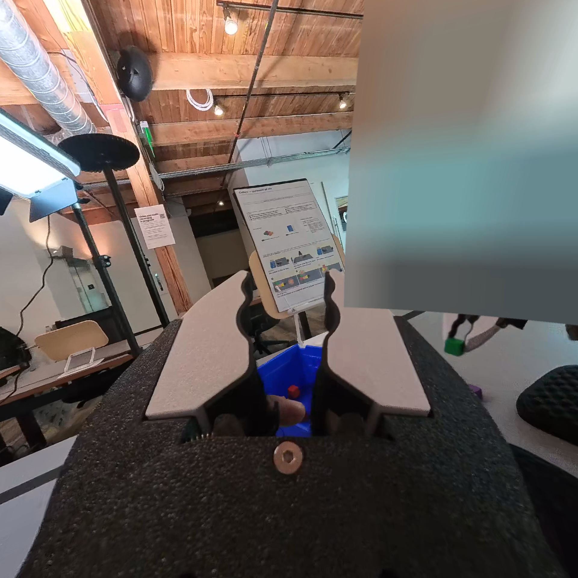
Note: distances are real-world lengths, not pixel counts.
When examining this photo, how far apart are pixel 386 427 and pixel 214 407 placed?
4.5 centimetres

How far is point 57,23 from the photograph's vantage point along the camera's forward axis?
159.9 cm

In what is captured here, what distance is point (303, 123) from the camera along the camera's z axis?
4.43 metres

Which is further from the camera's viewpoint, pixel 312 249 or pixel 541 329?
pixel 312 249

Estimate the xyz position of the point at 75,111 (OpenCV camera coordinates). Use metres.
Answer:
(-1.806, -1.500, 2.053)

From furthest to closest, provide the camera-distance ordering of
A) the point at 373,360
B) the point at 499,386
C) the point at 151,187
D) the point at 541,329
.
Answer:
1. the point at 151,187
2. the point at 541,329
3. the point at 499,386
4. the point at 373,360

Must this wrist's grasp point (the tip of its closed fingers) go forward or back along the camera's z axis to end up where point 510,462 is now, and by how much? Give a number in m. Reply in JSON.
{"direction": "back", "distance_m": 0.092}

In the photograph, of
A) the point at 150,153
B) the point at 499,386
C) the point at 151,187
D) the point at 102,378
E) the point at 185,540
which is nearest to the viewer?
the point at 185,540

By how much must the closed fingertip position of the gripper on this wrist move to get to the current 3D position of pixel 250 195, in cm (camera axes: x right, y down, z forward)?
(-13.1, -30.7, 67.3)

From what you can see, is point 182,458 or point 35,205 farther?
point 35,205

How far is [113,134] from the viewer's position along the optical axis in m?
2.41

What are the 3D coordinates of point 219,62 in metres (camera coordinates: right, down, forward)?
(-0.779, -2.535, 2.710)

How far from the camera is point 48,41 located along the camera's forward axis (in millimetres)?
2049

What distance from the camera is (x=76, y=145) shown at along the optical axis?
126.0 centimetres

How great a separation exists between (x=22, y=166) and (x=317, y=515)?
0.86 meters

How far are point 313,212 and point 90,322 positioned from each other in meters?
1.69

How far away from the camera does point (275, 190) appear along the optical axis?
2.799 ft

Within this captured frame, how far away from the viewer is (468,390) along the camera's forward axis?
2.60 inches

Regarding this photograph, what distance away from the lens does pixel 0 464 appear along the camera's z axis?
1.62 metres

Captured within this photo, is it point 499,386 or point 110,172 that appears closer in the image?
point 499,386

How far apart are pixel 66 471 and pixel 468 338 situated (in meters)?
0.43

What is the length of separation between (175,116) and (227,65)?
1166 mm

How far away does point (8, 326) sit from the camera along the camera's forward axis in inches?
139.35

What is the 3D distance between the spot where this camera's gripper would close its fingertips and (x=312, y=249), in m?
0.70

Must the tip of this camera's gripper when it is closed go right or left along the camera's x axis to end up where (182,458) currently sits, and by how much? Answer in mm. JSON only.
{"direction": "left", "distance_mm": 22}

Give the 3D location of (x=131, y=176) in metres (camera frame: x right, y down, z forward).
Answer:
(-1.610, -1.146, 2.472)

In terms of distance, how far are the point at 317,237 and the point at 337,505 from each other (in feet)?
2.75
